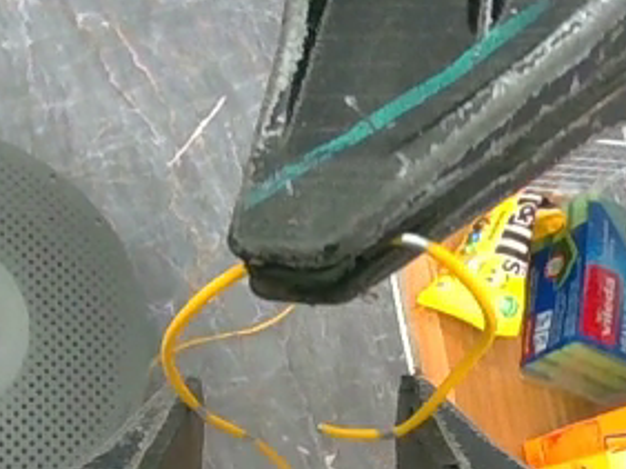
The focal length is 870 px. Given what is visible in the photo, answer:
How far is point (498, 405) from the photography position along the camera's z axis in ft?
1.827

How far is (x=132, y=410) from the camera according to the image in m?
0.396

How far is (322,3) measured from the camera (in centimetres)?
10.7

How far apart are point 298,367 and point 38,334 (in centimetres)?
17.6

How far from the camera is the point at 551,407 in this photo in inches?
22.62

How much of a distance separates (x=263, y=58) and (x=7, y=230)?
25.5 centimetres

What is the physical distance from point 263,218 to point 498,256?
0.490 m

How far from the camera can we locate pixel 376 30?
103 millimetres

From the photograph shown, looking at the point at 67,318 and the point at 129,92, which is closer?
the point at 67,318

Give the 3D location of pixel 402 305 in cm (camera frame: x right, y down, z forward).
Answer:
(5.8, 4.7, 56.4)

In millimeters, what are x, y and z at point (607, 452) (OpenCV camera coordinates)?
(151, 112, 437)

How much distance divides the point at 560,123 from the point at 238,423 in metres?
0.413

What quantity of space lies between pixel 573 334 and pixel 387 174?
1.555 feet

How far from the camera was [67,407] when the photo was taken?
1.252 ft

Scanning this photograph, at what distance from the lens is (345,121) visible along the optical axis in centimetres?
9.7

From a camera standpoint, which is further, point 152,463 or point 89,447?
point 89,447

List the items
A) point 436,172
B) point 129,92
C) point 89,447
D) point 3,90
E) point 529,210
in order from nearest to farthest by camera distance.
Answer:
point 436,172
point 89,447
point 3,90
point 129,92
point 529,210

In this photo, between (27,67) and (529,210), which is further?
(529,210)

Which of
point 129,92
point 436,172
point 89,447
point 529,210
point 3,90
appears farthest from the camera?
point 529,210

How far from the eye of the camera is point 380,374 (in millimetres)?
542

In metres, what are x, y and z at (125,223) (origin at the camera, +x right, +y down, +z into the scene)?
(-0.109, -0.006, 0.505)

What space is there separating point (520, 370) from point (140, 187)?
27.4 cm

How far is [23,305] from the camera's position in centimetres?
39.2
